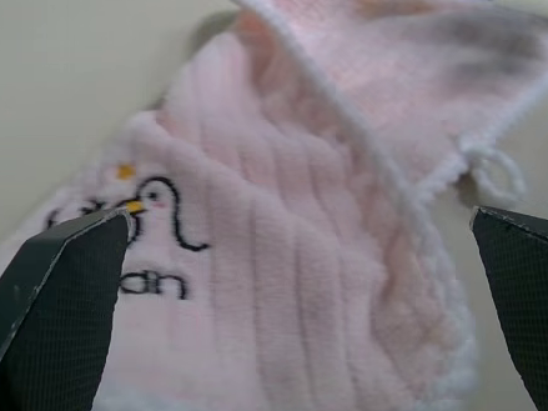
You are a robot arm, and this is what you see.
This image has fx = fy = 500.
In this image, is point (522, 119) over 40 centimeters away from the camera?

No.

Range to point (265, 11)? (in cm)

26.4 centimeters.

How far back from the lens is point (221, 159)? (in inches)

7.2 inches.

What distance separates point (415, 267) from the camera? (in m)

0.166 meters.

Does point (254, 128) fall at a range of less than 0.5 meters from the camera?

Yes.

